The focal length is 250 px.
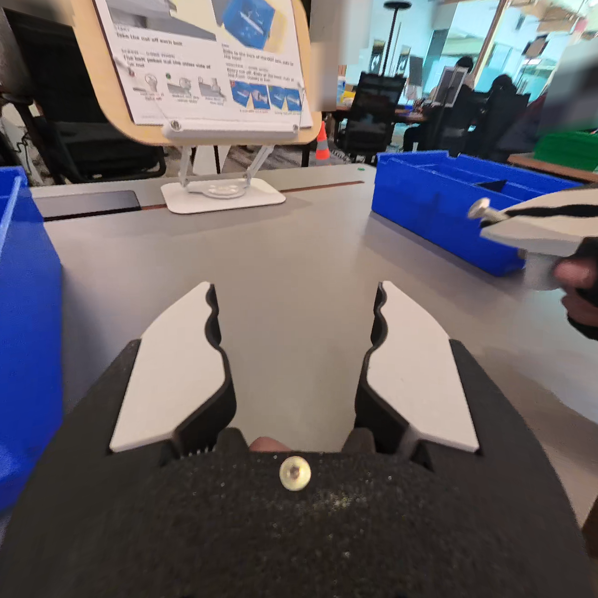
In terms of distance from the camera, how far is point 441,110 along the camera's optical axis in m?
2.654

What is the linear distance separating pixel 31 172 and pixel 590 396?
307.2cm

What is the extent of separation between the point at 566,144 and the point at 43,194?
1.977 meters

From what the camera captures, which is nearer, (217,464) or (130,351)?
(217,464)

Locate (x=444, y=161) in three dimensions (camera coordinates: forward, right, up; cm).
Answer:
(55.0, 32.0, 30.2)

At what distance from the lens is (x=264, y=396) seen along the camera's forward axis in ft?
0.645

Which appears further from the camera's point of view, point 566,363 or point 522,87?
point 522,87

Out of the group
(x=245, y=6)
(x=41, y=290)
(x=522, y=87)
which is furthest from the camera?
(x=522, y=87)

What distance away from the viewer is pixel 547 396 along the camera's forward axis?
0.216 metres

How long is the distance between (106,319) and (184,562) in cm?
26.5

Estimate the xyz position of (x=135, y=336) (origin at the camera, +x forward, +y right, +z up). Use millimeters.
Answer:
(230, -150, -34)

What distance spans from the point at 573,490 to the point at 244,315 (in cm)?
27.8

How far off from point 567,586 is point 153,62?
1.666ft

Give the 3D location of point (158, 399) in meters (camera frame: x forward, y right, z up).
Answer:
(0.067, -0.037, -0.027)

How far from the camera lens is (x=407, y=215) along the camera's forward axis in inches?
17.65

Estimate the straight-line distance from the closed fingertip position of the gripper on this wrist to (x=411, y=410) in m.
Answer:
0.093

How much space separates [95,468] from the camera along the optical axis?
0.175 feet

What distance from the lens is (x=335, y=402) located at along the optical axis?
7.76 inches

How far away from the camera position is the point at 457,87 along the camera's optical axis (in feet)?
8.164

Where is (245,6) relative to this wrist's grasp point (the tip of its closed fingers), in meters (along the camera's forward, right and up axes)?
(0.229, -0.079, 0.425)

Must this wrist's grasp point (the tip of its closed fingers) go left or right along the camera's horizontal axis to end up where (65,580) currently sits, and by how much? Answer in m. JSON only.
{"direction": "left", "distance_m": 0.033}

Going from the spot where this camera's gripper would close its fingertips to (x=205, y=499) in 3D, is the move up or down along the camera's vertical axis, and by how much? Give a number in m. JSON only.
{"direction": "down", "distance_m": 0.046}

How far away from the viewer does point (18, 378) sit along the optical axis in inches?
4.91

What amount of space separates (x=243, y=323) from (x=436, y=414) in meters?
0.210

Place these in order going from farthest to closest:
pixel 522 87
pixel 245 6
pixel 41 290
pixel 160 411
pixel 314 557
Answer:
1. pixel 522 87
2. pixel 245 6
3. pixel 41 290
4. pixel 160 411
5. pixel 314 557

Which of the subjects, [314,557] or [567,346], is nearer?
[314,557]

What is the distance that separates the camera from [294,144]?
453mm
